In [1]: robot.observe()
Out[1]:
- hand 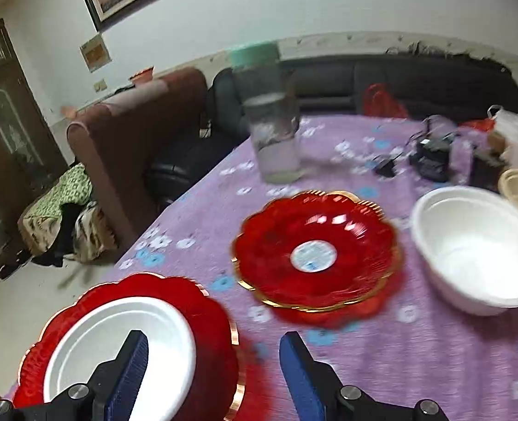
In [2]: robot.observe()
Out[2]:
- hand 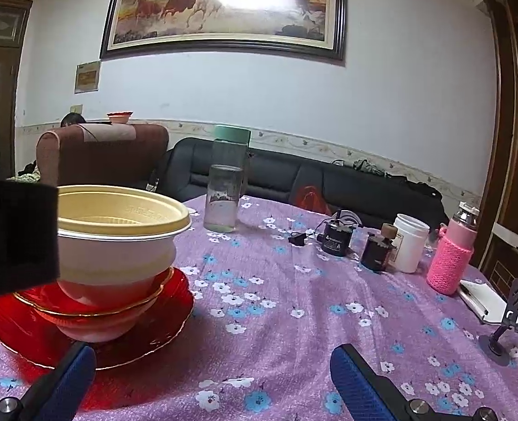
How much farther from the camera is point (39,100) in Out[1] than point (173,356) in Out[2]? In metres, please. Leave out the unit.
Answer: 2.07
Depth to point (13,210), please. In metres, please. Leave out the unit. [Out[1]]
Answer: 2.11
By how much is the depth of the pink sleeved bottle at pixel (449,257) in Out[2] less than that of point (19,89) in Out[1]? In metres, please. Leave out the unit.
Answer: 1.59
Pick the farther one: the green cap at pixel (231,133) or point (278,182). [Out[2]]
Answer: point (278,182)
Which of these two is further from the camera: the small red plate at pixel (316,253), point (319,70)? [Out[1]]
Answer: point (319,70)
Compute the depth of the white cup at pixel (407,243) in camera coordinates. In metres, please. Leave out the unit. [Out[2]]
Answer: 0.53
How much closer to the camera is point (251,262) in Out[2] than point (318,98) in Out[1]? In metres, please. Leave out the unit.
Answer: 0.92
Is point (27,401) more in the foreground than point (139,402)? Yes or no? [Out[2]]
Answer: yes
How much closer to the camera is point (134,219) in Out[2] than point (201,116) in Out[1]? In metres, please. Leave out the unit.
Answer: 1.38
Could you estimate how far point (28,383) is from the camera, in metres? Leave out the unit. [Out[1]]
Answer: 0.14
